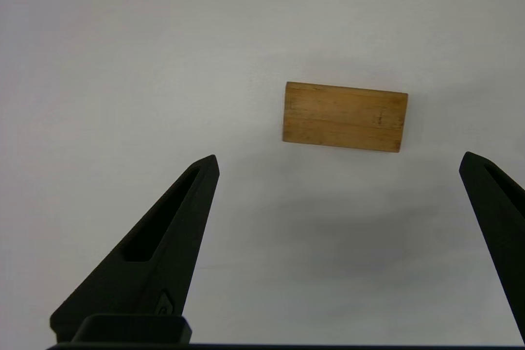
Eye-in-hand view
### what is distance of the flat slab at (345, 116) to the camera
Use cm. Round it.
17 centimetres

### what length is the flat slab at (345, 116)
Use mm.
66 millimetres

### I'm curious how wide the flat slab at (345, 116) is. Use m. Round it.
0.03 metres

